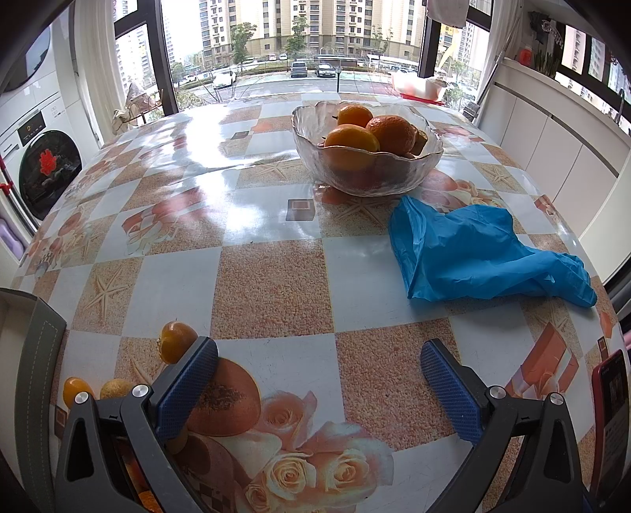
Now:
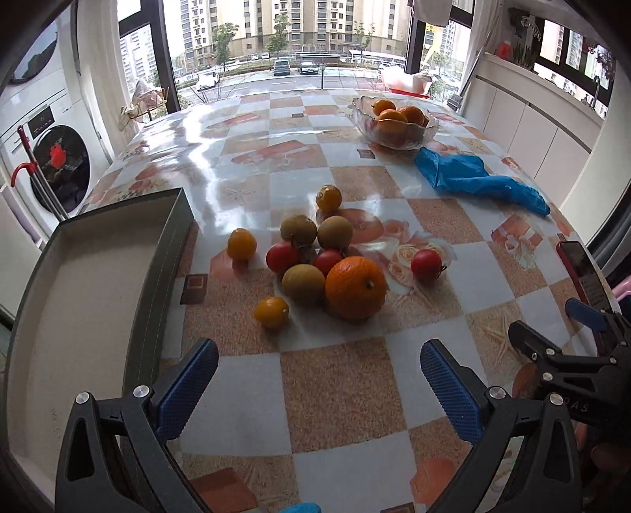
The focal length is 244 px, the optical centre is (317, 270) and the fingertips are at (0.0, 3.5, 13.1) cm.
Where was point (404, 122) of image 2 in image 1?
[369, 151]
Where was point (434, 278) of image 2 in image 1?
out of view
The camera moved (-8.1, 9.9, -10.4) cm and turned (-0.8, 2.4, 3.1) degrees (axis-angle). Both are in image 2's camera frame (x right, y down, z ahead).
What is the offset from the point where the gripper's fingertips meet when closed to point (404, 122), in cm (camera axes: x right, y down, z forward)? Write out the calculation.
In image 1: (369, 151)
Lens distortion: too large to triangulate
Depth by eye ≈ 24.7 cm
Right of the camera ≈ 10.7 cm
Down from the camera ≈ -18.2 cm
From the fingertips = (right, down, depth) - fingertips = (10.7, -18.2, 24.7) - (0.0, 3.5, 13.1) = (10.7, -21.7, 11.6) cm
Between the fingers? no
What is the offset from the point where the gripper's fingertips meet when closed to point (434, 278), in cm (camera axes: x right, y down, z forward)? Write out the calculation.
In image 1: out of view, so can't triangulate
Depth by eye ≈ 16.0 cm
Right of the camera ≈ 8.3 cm
Down from the camera ≈ 0.5 cm
From the fingertips = (right, down, depth) - fingertips = (8.3, 0.5, 16.0) - (0.0, 3.5, 13.1) = (8.3, -3.0, 2.9) cm
Between the fingers? no
